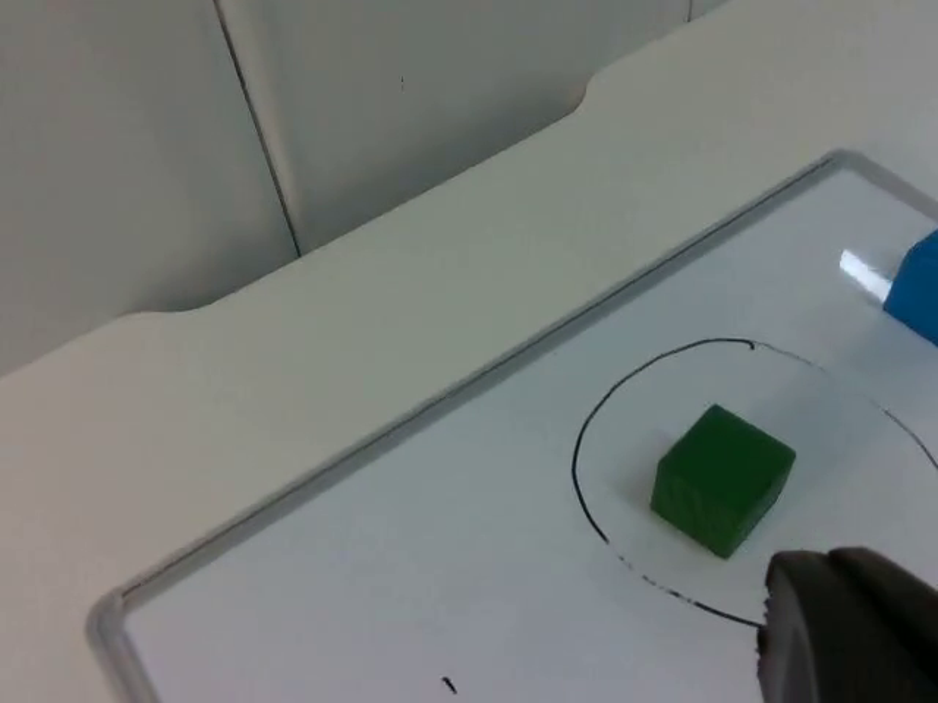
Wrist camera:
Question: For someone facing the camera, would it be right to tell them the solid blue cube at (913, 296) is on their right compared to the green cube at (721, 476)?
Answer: no

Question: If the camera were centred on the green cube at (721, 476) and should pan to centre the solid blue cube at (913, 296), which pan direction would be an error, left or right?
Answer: left

